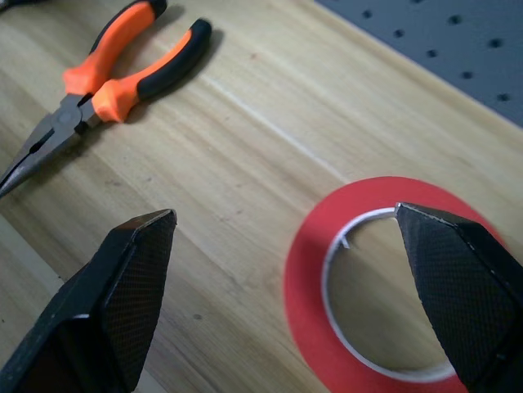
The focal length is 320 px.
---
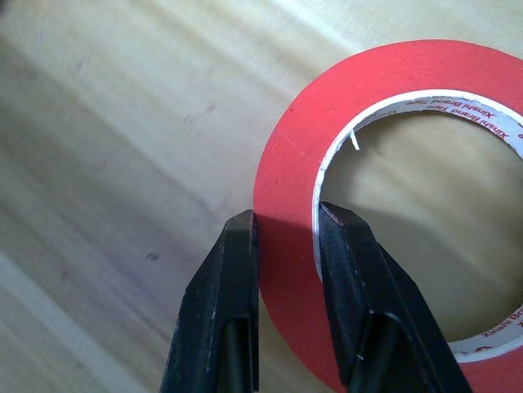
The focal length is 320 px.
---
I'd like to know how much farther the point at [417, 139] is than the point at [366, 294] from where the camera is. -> Around 2 inches, I think.
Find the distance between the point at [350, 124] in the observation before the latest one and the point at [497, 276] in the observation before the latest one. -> Best guess: 6 inches.
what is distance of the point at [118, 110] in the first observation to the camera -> Looks like 7 inches.
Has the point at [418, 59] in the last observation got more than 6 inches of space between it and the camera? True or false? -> false
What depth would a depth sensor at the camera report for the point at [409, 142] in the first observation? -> Approximately 7 inches.
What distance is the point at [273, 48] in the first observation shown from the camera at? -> Looks like 8 inches.
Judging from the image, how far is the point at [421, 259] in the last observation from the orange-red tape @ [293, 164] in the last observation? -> They're about 2 inches apart.
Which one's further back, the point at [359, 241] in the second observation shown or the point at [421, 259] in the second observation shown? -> It's the point at [421, 259] in the second observation shown.
